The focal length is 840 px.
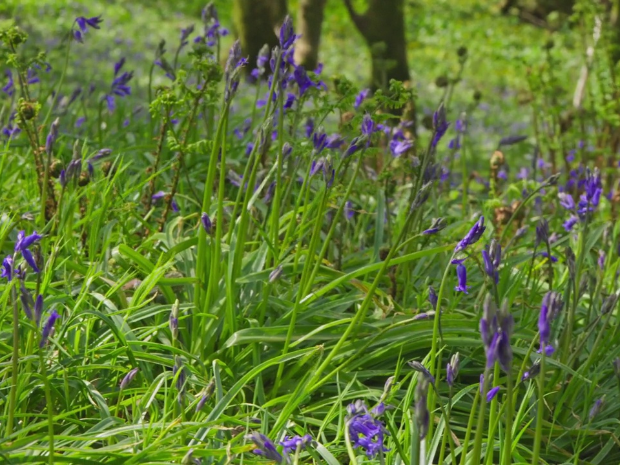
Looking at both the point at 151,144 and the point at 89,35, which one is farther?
the point at 89,35

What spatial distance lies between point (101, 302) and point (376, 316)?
0.87 m

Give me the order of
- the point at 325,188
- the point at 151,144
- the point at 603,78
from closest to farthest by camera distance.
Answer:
the point at 325,188, the point at 151,144, the point at 603,78

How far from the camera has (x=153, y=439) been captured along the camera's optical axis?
1.98m

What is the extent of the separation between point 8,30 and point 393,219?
176 cm

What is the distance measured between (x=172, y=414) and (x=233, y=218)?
2.22 ft

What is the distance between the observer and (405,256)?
7.77 feet

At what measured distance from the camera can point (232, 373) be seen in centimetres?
233

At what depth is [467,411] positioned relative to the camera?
2454mm

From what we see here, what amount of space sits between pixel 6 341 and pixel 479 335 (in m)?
1.32

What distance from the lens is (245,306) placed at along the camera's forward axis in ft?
8.61

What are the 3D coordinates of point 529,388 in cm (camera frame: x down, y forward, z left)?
(41, 220, -58)

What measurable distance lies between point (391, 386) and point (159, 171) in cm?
106

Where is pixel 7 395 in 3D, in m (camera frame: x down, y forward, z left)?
(0.42, 2.17, 0.78)

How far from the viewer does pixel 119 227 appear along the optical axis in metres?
3.00

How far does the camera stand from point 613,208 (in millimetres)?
4502

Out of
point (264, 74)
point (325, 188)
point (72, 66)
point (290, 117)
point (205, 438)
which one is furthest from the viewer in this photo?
point (72, 66)

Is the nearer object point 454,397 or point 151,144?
point 454,397

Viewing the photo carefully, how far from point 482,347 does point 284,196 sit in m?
0.84

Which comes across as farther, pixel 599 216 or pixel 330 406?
pixel 599 216

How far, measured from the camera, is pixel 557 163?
5.99m

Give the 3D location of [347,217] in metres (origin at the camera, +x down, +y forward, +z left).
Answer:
(-0.06, 3.14, -0.14)

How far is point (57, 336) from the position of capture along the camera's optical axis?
230 centimetres
